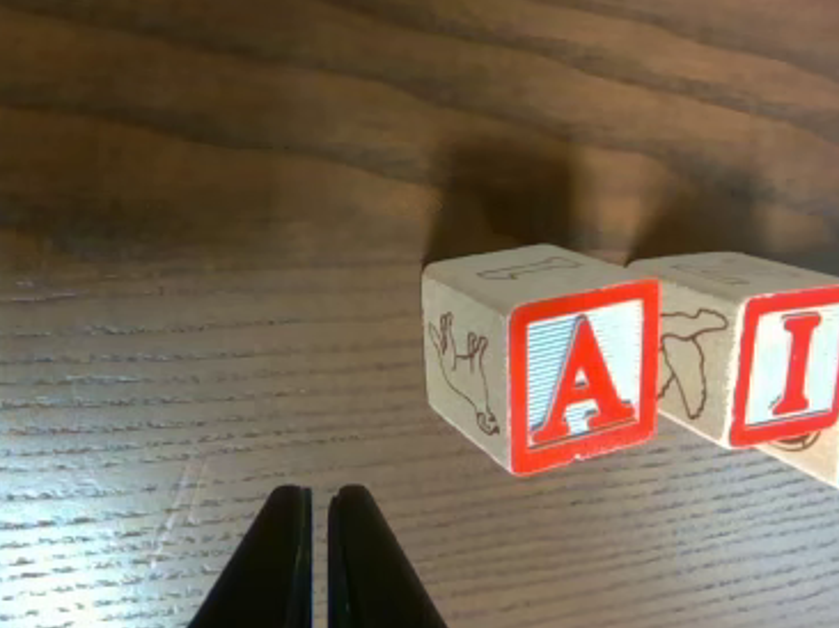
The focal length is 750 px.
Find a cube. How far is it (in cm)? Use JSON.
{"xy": [542, 315], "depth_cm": 11.6}
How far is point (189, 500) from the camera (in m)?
0.14
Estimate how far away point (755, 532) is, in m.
0.19
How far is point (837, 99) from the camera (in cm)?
16.8
